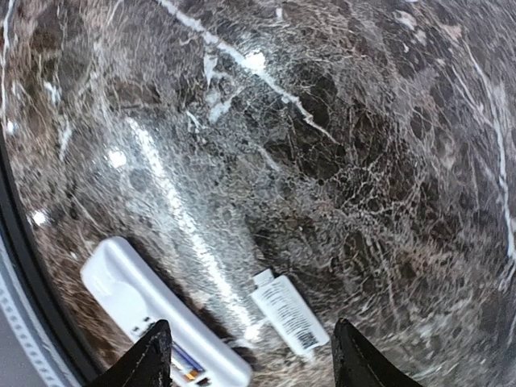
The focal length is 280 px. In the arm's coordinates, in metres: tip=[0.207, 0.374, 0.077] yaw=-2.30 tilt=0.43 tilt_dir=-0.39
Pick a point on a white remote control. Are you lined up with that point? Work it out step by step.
White remote control: at (118, 278)
Where the gripper would land: (267, 281)
Offset right in the image ~ -0.089 m
Offset up in the image ~ -0.002 m
Image right, in the arm's axes = (cos(yaw), sin(yaw)) = (cos(-2.30), sin(-2.30)) = (-0.666, -0.746)
Image up, in the arm's axes = (-sin(yaw), cos(yaw)) = (0.746, -0.666)
Move = offset right * image right + offset up * image up = -0.089 * (-0.666, -0.746) + (-0.002) * (0.746, -0.666) = (0.058, 0.068) m
New position = tip + move = (0.207, 0.374) + (0.058, 0.068) = (0.265, 0.442) m
Length of the move = sqrt(0.058**2 + 0.068**2) = 0.089 m
Lined up (within 0.02 m)? 0.089 >= 0.02, so no
